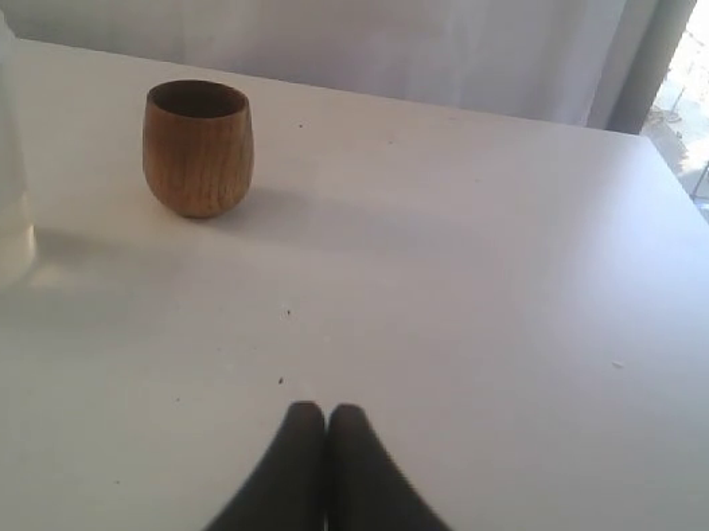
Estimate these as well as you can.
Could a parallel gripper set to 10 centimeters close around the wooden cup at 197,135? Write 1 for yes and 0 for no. 1
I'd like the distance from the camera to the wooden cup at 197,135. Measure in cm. 41.9 centimeters
